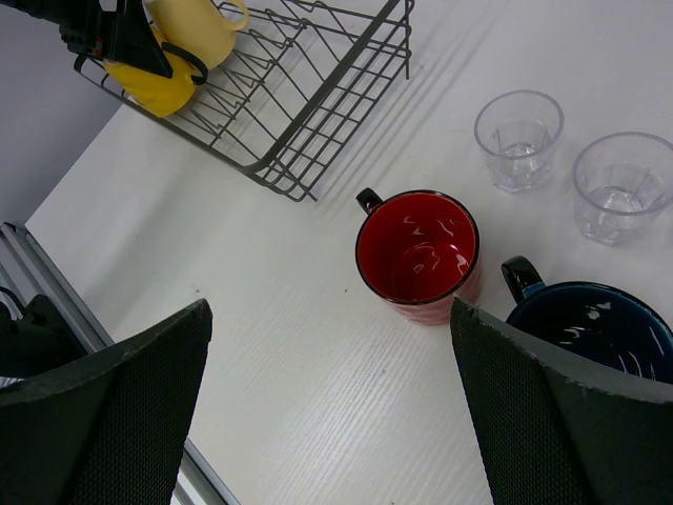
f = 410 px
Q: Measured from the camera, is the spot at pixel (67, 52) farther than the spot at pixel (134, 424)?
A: Yes.
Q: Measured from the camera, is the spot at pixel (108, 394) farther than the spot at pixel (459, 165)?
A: No.
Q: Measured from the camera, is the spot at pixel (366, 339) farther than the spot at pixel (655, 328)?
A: Yes.
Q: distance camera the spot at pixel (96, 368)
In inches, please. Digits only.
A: 3.4
